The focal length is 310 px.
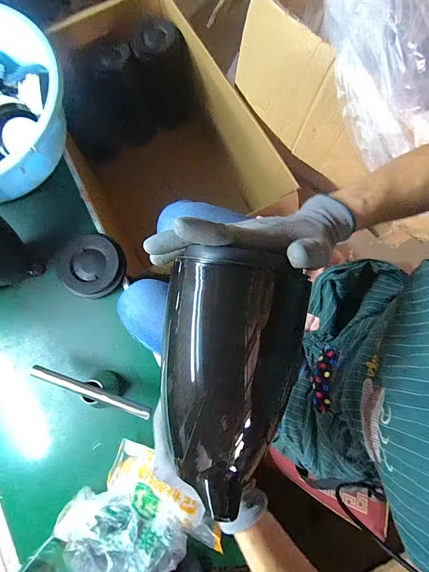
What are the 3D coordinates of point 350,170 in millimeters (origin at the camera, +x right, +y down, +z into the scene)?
(289, -244, 659)

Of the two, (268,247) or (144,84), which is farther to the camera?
(144,84)

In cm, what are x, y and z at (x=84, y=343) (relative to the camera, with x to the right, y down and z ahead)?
(-23.7, 10.5, 56.8)

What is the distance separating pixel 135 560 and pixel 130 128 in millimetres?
1045

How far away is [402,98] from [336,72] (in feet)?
0.409

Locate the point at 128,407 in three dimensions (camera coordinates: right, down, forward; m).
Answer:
(-0.133, 0.189, 0.484)

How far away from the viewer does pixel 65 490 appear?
0.515 m

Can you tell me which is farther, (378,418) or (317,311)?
(317,311)

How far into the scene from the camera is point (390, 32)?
46.4 centimetres

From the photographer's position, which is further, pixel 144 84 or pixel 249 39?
pixel 144 84

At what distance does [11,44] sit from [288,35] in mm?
516

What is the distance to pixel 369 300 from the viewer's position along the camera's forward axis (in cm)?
48.3

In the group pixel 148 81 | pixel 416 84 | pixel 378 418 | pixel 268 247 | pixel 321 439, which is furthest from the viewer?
pixel 148 81

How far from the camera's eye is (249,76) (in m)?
0.683

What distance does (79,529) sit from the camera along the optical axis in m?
0.421

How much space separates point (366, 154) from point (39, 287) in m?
0.658

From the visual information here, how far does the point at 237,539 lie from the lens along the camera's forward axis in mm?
285

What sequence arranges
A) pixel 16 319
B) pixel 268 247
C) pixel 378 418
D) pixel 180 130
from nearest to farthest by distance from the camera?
pixel 268 247 → pixel 378 418 → pixel 16 319 → pixel 180 130

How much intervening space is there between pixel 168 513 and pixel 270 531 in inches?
7.86

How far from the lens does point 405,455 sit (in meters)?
0.255

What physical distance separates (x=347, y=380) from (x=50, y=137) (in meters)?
0.624

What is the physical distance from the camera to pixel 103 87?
870 millimetres

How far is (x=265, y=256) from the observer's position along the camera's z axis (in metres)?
0.247
